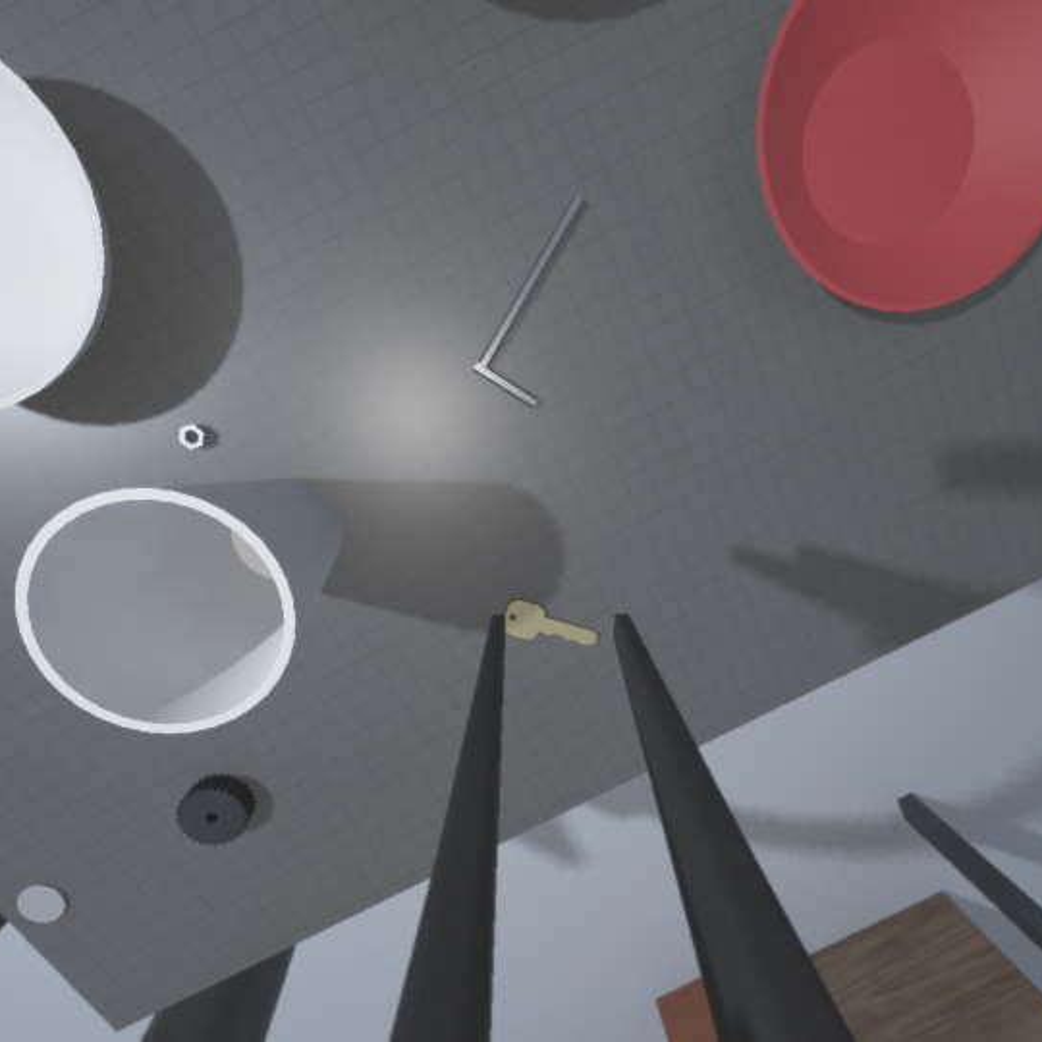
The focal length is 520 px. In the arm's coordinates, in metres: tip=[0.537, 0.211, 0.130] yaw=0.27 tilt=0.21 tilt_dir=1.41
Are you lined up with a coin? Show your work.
Coin: pixel (41, 902)
Spot straight below the gripper: (517, 519)
Gap right in the picture ≈ -0.257 m
Gap up in the picture ≈ -0.204 m
Picture right, in the arm's axes = (cos(yaw), sin(yaw)) = (cos(0.27), sin(0.27)) = (0.964, 0.267)
Picture up, in the arm's axes = (-sin(yaw), cos(yaw)) = (-0.267, 0.964)
Move = gap right × picture right + gap up × picture up = -0.257 × (0.964, 0.267) + (-0.204) × (-0.267, 0.964) = (-0.193, -0.265) m
Target = tip + move = (0.537, 0.211) + (-0.193, -0.265) = (0.344, -0.054) m
Distance to move = √((-0.193)² + (-0.265)²) = 0.328 m
Lined up (within 0.02 m)? 0.328 ≥ 0.02, so no
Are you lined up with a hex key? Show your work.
Hex key: pixel (520, 303)
Spot straight below the gripper: (517, 519)
Gap right in the picture ≈ 0.002 m
Gap up in the picture ≈ 0.099 m
Picture right, in the arm's axes = (cos(yaw), sin(yaw)) = (cos(0.27), sin(0.27)) = (0.964, 0.267)
Picture up, in the arm's axes = (-sin(yaw), cos(yaw)) = (-0.267, 0.964)
Move = gap right × picture right + gap up × picture up = 0.002 × (0.964, 0.267) + 0.099 × (-0.267, 0.964) = (-0.025, 0.096) m
Target = tip + move = (0.537, 0.211) + (-0.025, 0.096) = (0.512, 0.307) m
Distance to move = √((-0.025)² + 0.096²) = 0.099 m
Lined up (within 0.02 m)? 0.099 ≥ 0.02, so no
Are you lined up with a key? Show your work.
Key: pixel (539, 622)
Spot straight below the gripper: (517, 519)
Gap right in the picture ≈ 0.011 m
Gap up in the picture ≈ -0.055 m
Picture right, in the arm's axes = (cos(yaw), sin(yaw)) = (cos(0.27), sin(0.27)) = (0.964, 0.267)
Picture up, in the arm's axes = (-sin(yaw), cos(yaw)) = (-0.267, 0.964)
Move = gap right × picture right + gap up × picture up = 0.011 × (0.964, 0.267) + (-0.055) × (-0.267, 0.964) = (0.025, -0.050) m
Target = tip + move = (0.537, 0.211) + (0.025, -0.050) = (0.562, 0.161) m
Distance to move = √(0.025² + (-0.050)²) = 0.056 m
Lined up (within 0.02 m)? 0.056 ≥ 0.02, so no
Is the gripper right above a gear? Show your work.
Gear: pixel (217, 809)
Spot straight below the gripper: (517, 519)
Gap right in the picture ≈ -0.156 m
Gap up in the picture ≈ -0.147 m
Picture right, in the arm's axes = (cos(yaw), sin(yaw)) = (cos(0.27), sin(0.27)) = (0.964, 0.267)
Picture up, in the arm's axes = (-sin(yaw), cos(yaw)) = (-0.267, 0.964)
Move = gap right × picture right + gap up × picture up = -0.156 × (0.964, 0.267) + (-0.147) × (-0.267, 0.964) = (-0.111, -0.183) m
Target = tip + move = (0.537, 0.211) + (-0.111, -0.183) = (0.426, 0.028) m
Distance to move = √((-0.111)² + (-0.183)²) = 0.214 m
Lined up (within 0.02 m)? 0.214 ≥ 0.02, so no
